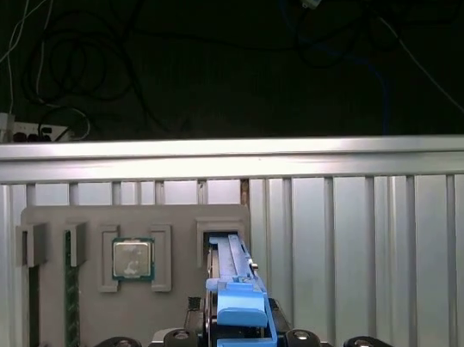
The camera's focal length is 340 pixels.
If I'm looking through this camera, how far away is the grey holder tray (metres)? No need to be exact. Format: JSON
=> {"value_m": 0.31}
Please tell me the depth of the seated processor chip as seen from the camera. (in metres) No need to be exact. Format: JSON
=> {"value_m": 0.30}
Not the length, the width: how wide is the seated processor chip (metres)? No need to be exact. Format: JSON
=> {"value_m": 0.04}
